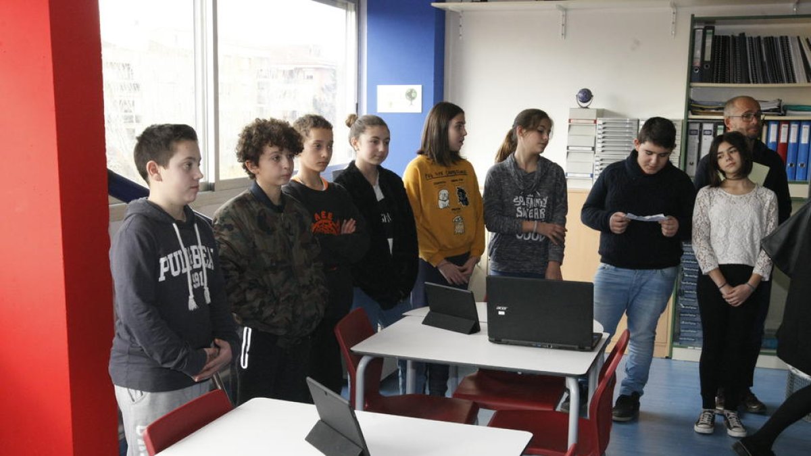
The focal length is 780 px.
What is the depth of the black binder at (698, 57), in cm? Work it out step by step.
Endpoints: (699, 26), (695, 82)
Actual size ~ 35.5 cm
Size in the image = sqrt((699 - 695)**2 + (82 - 26)**2) = 56 px
Depth = focal length * actual size / size in the image = 780 * 35.5 / 56 = 494.5 cm
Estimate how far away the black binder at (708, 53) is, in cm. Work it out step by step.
Endpoints: (709, 25), (706, 82)
Actual size ~ 36.2 cm
Size in the image = sqrt((709 - 706)**2 + (82 - 25)**2) = 57 px
Depth = focal length * actual size / size in the image = 780 * 36.2 / 57 = 495.4 cm
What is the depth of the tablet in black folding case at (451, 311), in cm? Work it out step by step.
Endpoints: (422, 322), (479, 322)
Actual size ~ 22.4 cm
Size in the image = 479 - 422 = 57 px
Depth = focal length * actual size / size in the image = 780 * 22.4 / 57 = 306.5 cm
